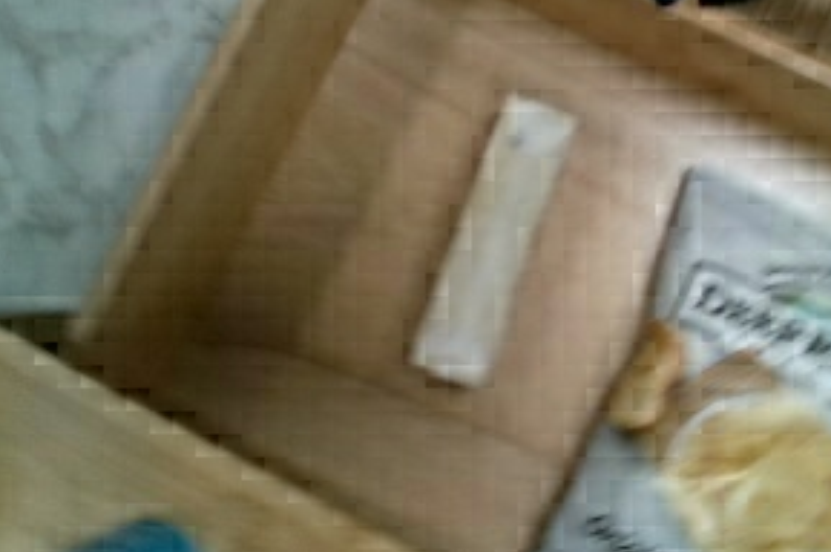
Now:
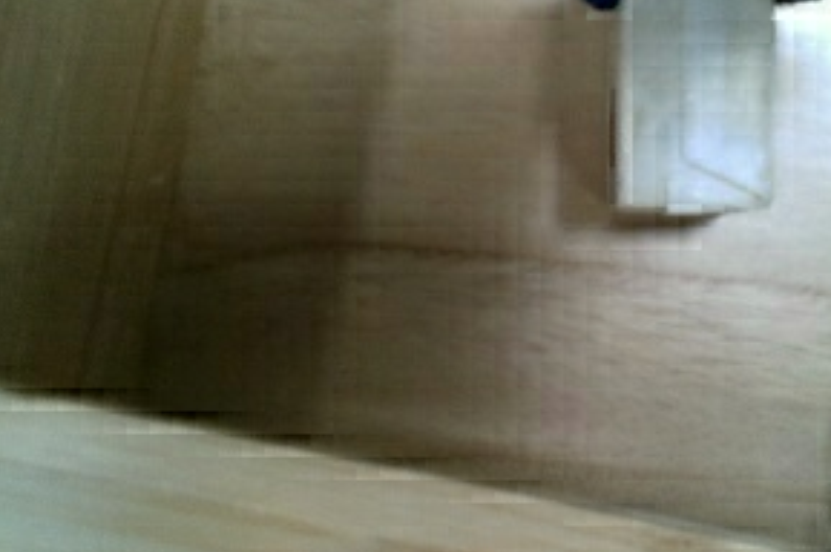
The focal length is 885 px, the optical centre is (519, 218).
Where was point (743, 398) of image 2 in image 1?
[469, 494]
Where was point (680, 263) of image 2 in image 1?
[457, 411]
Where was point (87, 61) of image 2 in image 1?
[184, 245]
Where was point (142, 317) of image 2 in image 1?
[172, 359]
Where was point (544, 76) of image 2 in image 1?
[415, 292]
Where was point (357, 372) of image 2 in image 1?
[272, 420]
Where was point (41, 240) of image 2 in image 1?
[139, 321]
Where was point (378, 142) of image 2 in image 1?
[319, 302]
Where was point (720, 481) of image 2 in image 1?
[444, 537]
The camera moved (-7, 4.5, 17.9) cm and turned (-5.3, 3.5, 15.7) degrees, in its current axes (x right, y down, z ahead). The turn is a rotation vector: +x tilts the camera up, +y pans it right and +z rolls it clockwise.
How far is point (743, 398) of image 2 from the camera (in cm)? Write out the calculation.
In image 1: (469, 494)
Lens distortion: small
With the camera's turn undone = (469, 494) rotated by (5.3, -3.5, -15.7) degrees = (481, 418)
Shift in x = 481 - 743 = -262 px
Pixels from centre = 481 - 519 = -38 px
Depth = (focal length × move right - pixels from centre × move ahead) / shift = (885 × (-7) - (-38) × 17.9) / (-262) = (-6195 - (-680.2)) / (-262) = -5514.8 / (-262) = 21.0 cm
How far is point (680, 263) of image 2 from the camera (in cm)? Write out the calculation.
In image 1: (457, 411)
Lens distortion: small
With the camera's turn undone = (457, 411) rotated by (5.3, -3.5, -15.7) degrees = (447, 345)
Shift in x = 447 - 680 = -233 px
Pixels from centre = 447 - 519 = -72 px
Depth = (focal length × move right - pixels from centre × move ahead) / shift = (885 × (-7) - (-72) × 17.9) / (-233) = (-6195 - (-1288.8)) / (-233) = -4906.2 / (-233) = 21.1 cm
